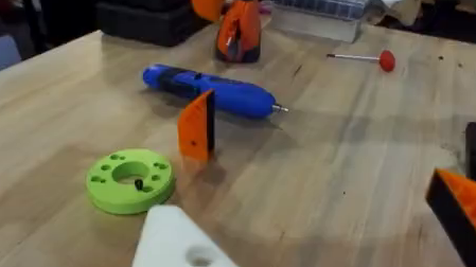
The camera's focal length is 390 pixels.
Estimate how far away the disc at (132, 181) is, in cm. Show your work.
True size ≈ 8.8 cm
Edges: (86, 181), (174, 181)
Apparent size = 174 − 86 = 88 px
Distance from the camera = focal length × true size ÷ apparent size = 390 × 8.8 ÷ 88 = 39.0 cm
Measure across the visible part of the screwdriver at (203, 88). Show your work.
True size ≈ 22.2 cm
Edges: (142, 73), (287, 110)
Apparent size = √((287 − 142)² + (110 − 73)²) = 150 px
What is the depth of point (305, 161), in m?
0.472
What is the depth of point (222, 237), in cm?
36.8
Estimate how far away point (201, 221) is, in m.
0.383
